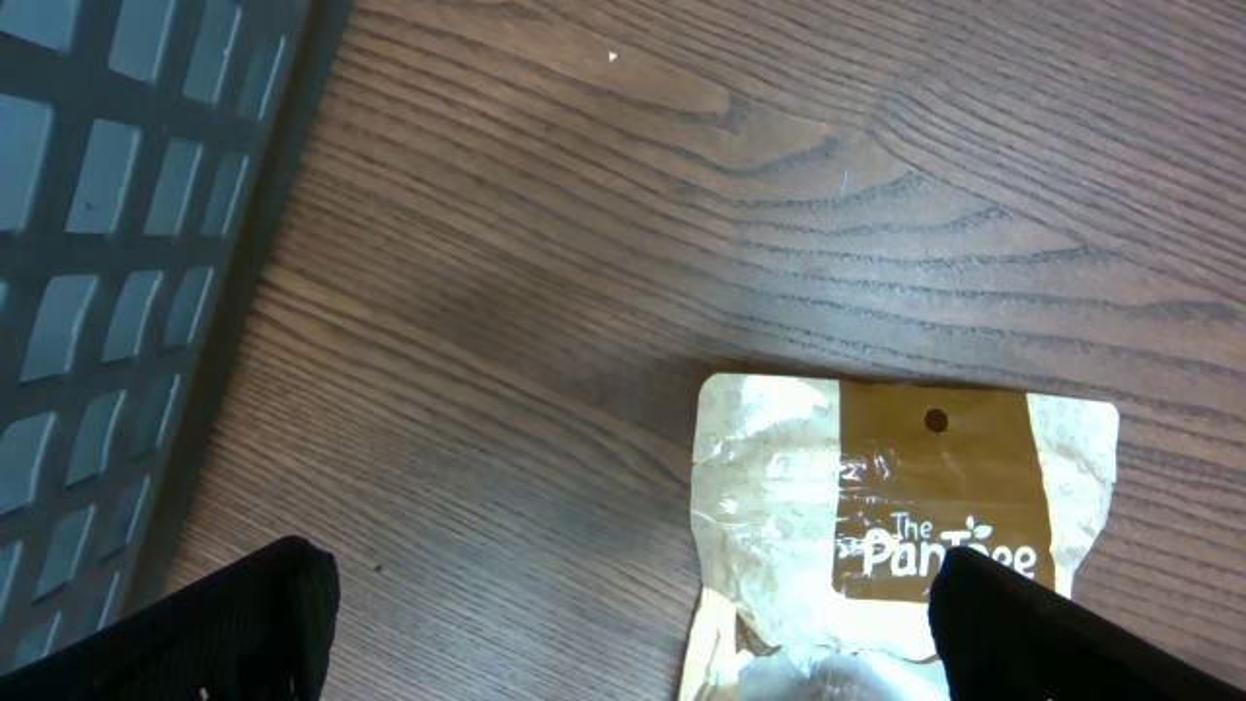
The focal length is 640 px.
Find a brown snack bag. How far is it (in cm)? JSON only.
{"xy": [859, 476], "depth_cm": 18.8}
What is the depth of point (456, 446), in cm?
24.5
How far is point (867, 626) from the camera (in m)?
0.20
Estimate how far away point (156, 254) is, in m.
0.17
